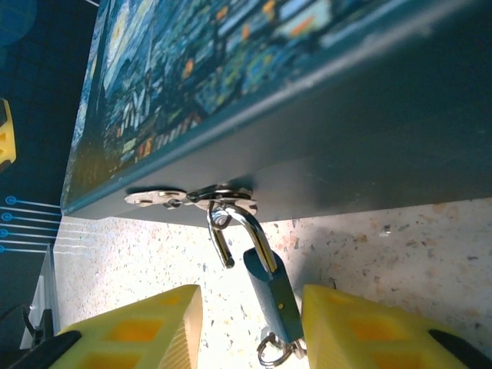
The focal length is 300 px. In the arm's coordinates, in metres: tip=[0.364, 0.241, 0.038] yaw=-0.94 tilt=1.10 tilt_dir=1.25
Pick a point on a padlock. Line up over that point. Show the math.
Padlock: at (273, 296)
Spot straight below the gripper: (259, 299)
Gap right in the image ≈ 0.006 m
Gap up in the image ≈ 0.002 m
Image right, in the arm's axes = (cos(yaw), sin(yaw)) = (cos(-0.94), sin(-0.94)) = (0.590, -0.808)
Image up, in the arm's axes = (-sin(yaw), cos(yaw)) = (0.808, 0.590)
Move = gap right × image right + gap up × image up = 0.006 × (0.590, -0.808) + 0.002 × (0.808, 0.590) = (0.005, -0.004) m
Target = tip + move = (0.364, 0.241) + (0.005, -0.004) = (0.369, 0.237) m
Length of the move = √(0.005² + (-0.004)²) = 0.006 m
Lined up before moving (within 0.02 m)? 0.006 < 0.02, so yes
